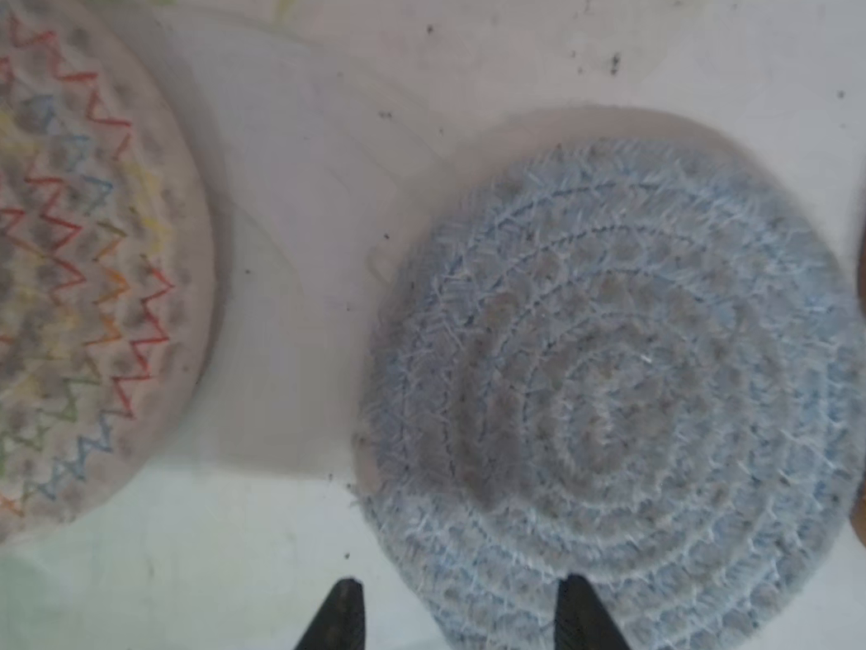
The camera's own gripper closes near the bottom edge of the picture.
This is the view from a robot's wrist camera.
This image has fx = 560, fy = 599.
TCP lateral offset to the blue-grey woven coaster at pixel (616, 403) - 32 millimeters right.
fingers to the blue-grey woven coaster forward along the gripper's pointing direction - 29 millimeters.
